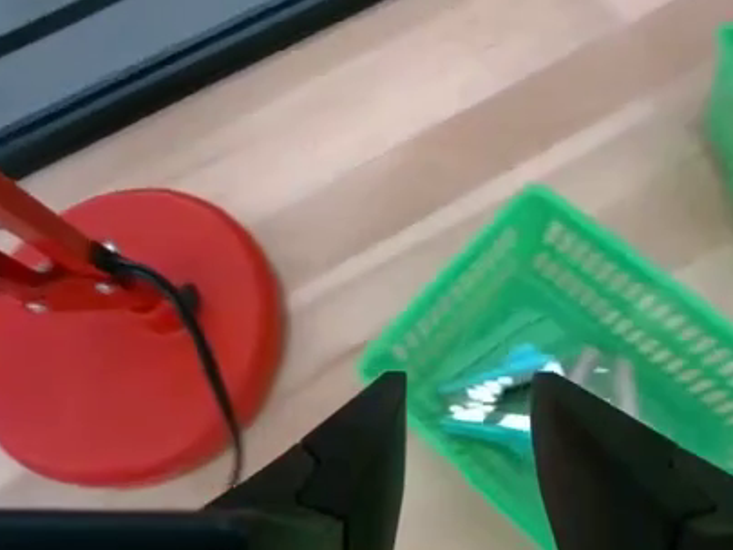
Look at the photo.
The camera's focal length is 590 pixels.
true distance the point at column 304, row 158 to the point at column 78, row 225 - 12.1 cm
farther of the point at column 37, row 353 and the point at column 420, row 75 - the point at column 420, row 75
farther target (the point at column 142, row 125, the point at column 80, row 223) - the point at column 142, row 125
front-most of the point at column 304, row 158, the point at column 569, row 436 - the point at column 569, row 436
